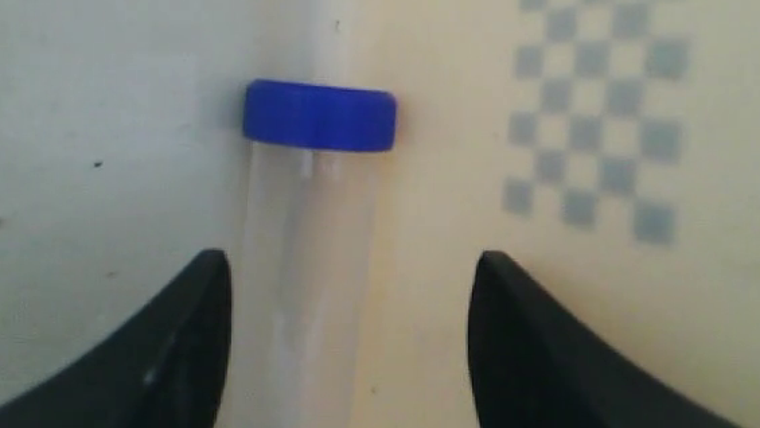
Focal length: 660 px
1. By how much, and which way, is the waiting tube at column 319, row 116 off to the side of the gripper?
left 7 mm
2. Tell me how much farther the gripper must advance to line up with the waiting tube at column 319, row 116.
20 mm
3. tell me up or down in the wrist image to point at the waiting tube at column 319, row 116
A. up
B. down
A. up
